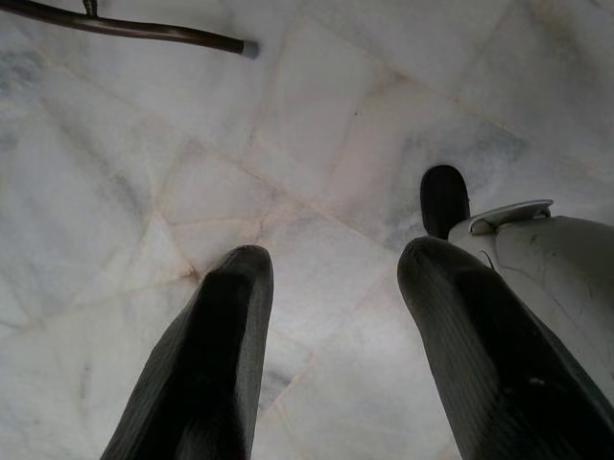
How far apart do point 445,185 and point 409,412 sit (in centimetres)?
41.0

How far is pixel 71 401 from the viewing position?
0.838 metres

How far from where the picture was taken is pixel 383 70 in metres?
0.622

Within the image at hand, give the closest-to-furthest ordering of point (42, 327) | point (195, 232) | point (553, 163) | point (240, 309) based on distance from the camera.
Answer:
point (240, 309) → point (553, 163) → point (195, 232) → point (42, 327)

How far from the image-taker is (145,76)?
2.281ft

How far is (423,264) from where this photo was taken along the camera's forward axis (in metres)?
0.087

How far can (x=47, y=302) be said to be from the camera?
2.650ft

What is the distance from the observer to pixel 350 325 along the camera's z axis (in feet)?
2.246

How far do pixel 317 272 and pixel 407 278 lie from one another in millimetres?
588

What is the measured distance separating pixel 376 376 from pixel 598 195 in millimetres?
467

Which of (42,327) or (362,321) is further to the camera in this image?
(42,327)

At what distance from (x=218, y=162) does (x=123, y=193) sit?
0.202 meters

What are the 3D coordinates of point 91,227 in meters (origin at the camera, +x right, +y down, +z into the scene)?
(-0.427, 0.000, 0.755)

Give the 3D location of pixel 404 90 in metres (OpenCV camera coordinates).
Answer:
(0.153, -0.221, 0.621)

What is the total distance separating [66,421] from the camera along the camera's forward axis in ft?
2.786

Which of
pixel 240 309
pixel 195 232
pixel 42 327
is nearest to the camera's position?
pixel 240 309

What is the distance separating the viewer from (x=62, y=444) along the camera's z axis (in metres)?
0.861

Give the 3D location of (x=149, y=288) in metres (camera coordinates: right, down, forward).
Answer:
(-0.311, 0.119, 0.748)

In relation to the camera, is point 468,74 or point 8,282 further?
point 8,282

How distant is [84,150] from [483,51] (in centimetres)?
72.6

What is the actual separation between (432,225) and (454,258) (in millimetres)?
561

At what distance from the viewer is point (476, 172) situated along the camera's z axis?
618mm
